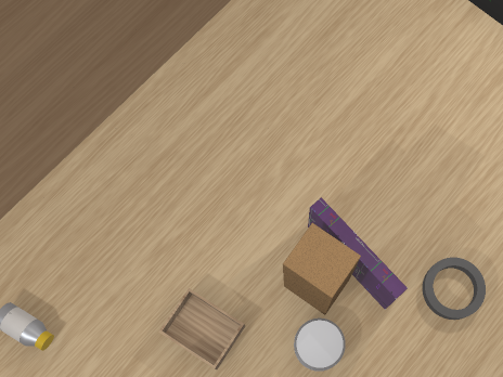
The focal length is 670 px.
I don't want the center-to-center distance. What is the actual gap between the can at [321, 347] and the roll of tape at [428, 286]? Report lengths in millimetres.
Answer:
About 157 millimeters.
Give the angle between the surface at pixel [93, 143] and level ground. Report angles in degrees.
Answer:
About 0°.
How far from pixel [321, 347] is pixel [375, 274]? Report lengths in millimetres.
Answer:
About 162 millimeters.
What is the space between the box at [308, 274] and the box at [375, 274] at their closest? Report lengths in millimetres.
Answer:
About 9 millimeters.
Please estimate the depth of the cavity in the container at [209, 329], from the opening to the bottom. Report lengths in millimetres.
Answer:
About 32 millimeters.
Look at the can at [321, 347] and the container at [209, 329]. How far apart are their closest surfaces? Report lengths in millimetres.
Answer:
About 87 millimeters.
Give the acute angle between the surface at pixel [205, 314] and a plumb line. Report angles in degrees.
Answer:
About 90°.
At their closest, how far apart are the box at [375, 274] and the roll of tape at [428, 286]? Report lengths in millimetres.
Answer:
About 50 millimeters.
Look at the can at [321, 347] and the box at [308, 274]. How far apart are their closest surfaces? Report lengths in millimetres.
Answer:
About 9 millimeters.
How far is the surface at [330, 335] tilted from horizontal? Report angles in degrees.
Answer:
About 0°.
